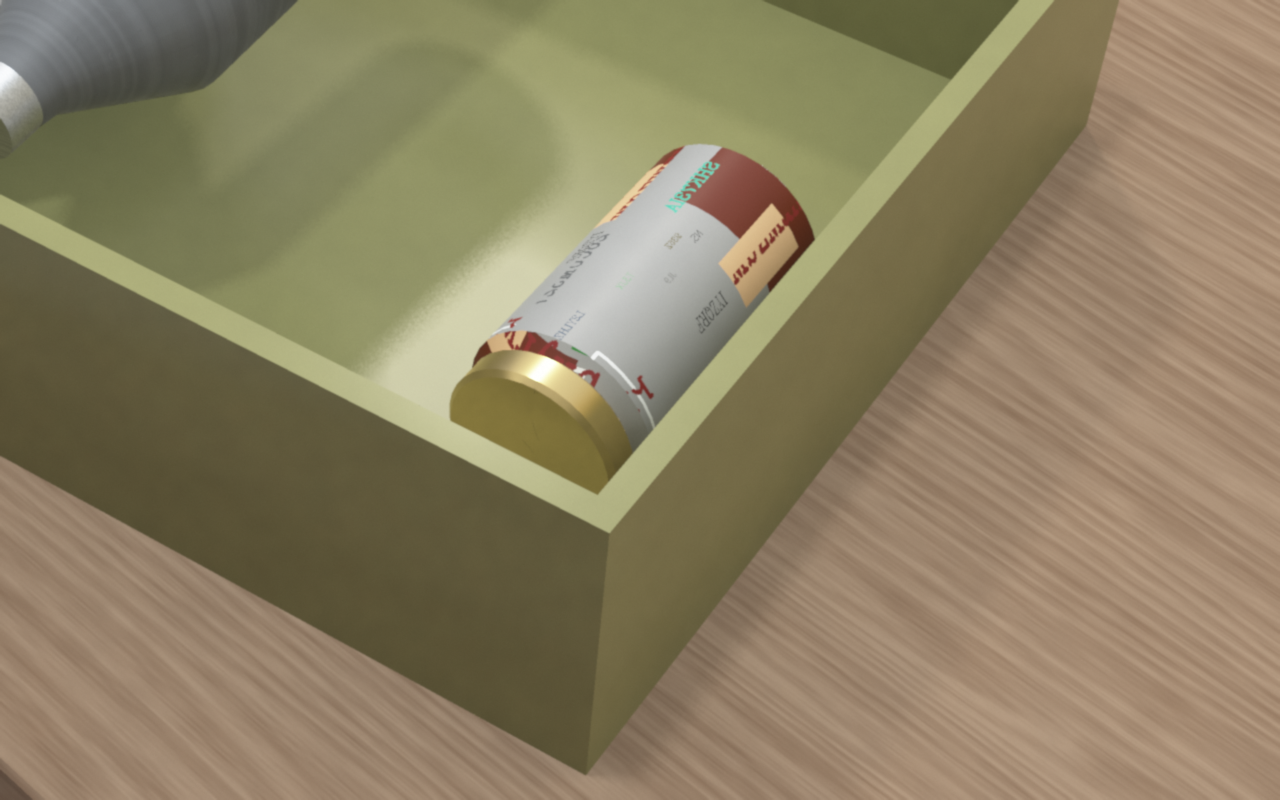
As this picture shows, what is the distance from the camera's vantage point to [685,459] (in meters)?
0.749

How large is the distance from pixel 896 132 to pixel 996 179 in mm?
93

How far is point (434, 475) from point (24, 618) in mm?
174

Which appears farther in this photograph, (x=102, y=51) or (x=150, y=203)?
(x=150, y=203)

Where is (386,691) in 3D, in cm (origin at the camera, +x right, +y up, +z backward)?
(-8.4, -9.6, -81.9)

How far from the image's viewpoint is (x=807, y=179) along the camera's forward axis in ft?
3.306

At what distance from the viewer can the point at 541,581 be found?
0.748 meters

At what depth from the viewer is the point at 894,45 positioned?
1.064 meters

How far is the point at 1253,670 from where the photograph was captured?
85.2cm

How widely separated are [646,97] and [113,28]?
272 mm

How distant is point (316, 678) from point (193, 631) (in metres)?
0.046

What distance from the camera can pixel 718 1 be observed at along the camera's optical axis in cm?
108.5

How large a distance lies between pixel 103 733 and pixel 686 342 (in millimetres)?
233

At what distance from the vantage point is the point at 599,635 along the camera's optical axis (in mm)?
749

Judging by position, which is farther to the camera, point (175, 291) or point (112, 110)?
point (112, 110)

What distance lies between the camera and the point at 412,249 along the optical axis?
3.156 feet

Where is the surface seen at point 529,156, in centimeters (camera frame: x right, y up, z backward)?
(-4.5, 9.8, -100.5)

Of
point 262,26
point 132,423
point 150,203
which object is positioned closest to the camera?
point 132,423

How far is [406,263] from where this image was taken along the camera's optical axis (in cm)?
95.6

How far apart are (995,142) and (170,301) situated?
323mm

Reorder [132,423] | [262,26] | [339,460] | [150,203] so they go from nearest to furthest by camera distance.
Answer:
[339,460], [132,423], [262,26], [150,203]

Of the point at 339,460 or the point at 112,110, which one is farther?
the point at 112,110

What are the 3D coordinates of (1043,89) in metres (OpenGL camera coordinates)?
(0.155, 0.119, -0.953)
